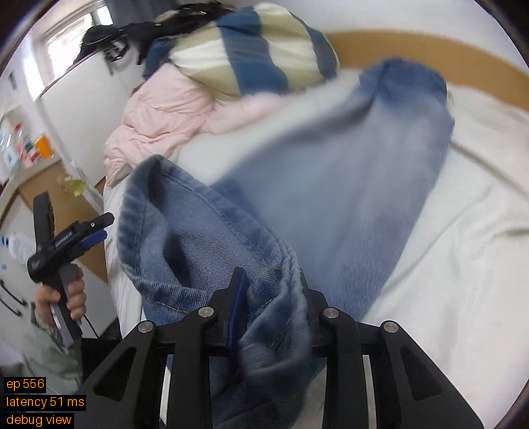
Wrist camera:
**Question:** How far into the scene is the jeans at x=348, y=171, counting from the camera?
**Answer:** About 195 millimeters.

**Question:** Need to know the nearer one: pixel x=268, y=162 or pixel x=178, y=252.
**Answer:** Pixel x=178, y=252.

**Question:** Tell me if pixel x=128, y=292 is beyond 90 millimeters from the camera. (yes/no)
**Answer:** Yes.

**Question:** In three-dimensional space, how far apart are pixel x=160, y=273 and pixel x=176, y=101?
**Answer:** About 623 millimeters.

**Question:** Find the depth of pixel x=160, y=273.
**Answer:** About 121 millimeters.

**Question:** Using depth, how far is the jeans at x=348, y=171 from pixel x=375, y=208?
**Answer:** About 52 millimeters.

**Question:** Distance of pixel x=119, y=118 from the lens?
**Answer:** About 722 millimeters.

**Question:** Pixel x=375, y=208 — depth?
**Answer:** About 164 millimeters.

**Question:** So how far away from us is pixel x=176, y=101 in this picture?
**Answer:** About 525 millimeters.

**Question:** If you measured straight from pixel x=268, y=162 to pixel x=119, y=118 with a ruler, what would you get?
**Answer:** About 976 millimeters.

